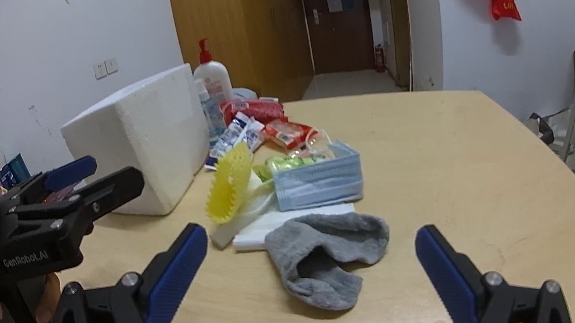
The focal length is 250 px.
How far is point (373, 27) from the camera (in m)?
3.570
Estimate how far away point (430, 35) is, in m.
1.484
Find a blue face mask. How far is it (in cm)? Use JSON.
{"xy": [335, 181], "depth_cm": 25.1}
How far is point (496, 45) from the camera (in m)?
1.198
